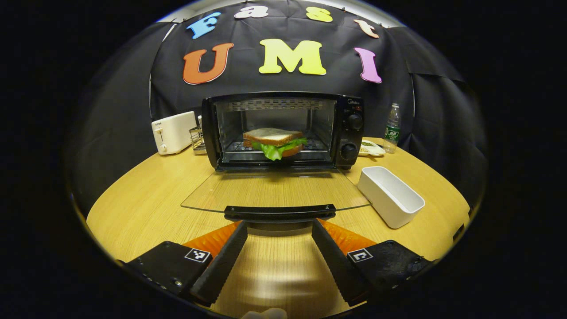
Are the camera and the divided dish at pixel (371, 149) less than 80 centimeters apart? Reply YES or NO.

YES

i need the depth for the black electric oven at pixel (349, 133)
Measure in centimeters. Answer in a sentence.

From the lens, the black electric oven at pixel (349, 133) is about 25.0 centimeters away.

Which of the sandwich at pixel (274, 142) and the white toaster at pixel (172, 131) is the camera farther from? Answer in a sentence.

Comparing the sandwich at pixel (274, 142) with the white toaster at pixel (172, 131), the object at greater depth is the white toaster.

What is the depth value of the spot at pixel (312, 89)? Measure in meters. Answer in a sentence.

The distance from the camera to the spot at pixel (312, 89) is 0.553 meters.

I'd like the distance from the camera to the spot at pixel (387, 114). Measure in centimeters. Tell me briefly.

The spot at pixel (387, 114) sits 60.5 centimeters from the camera.

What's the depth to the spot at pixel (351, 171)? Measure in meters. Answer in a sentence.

From the viewpoint of this photo, the spot at pixel (351, 171) is 0.306 meters away.

